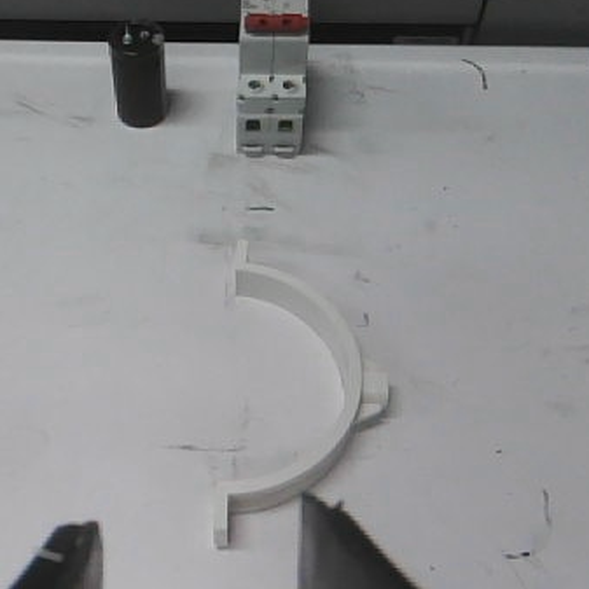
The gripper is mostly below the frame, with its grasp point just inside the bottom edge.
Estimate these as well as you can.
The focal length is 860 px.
### Along the tool's pointing axis, how far past the tip is the dark cylinder near (137, 39) (inches)? Tell me briefly.
Still 15.3 inches.

### The gripper must shift which way to line up with the dark cylinder near (137, 39), left or right? Tell me briefly.
That's left.

